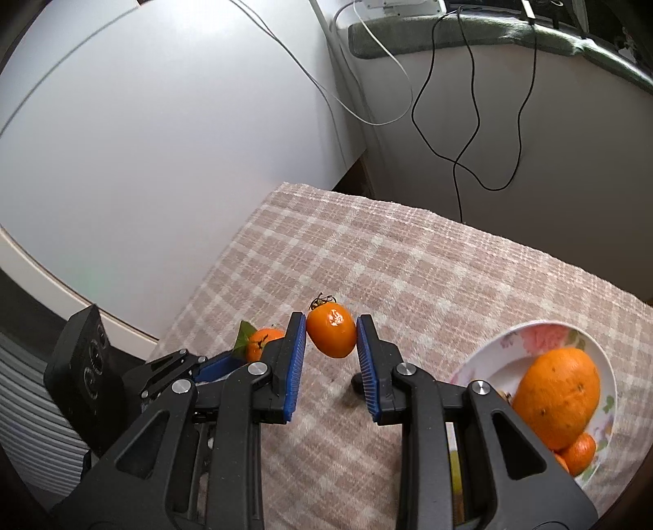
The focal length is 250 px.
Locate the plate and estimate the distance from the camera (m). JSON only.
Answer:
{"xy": [523, 338], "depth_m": 0.140}

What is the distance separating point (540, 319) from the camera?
0.536 ft

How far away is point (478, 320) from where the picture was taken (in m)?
0.19

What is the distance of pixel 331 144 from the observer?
20.02 inches

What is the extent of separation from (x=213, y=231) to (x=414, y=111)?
43.2 cm

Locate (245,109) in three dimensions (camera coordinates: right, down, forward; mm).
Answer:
(-130, -232, 330)

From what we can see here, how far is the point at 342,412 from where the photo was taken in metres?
0.19

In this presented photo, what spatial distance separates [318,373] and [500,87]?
1.587 ft

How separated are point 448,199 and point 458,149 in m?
0.15

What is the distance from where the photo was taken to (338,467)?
0.16 meters

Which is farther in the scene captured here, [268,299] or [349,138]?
[349,138]

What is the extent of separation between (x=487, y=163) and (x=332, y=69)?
1.233ft

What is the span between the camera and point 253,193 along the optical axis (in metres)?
0.40

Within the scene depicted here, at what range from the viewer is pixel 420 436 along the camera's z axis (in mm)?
49

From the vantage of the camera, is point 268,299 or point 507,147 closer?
point 268,299

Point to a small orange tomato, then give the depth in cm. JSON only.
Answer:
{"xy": [332, 331], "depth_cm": 12.6}

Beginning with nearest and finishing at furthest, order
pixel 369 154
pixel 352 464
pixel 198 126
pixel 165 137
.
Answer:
pixel 352 464 → pixel 165 137 → pixel 198 126 → pixel 369 154

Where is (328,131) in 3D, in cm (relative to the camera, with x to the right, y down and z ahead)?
(0.0, -26.7, 48.7)

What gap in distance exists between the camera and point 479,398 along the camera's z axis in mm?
60
